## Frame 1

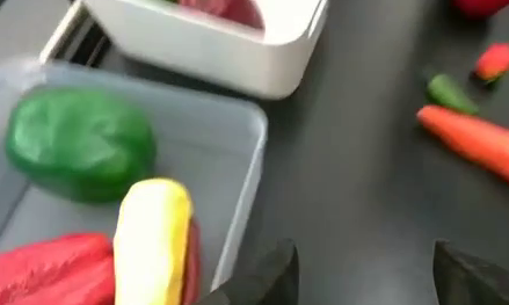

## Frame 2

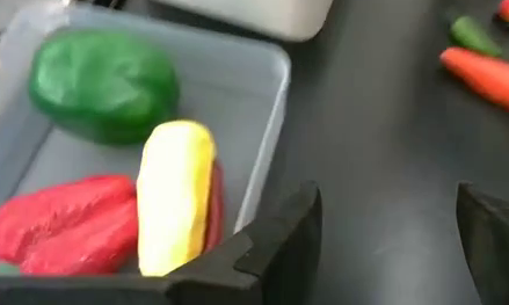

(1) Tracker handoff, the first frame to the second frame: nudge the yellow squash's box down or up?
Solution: up
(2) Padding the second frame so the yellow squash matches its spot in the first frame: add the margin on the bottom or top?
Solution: top
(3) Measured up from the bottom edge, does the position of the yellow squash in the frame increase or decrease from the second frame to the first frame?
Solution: decrease
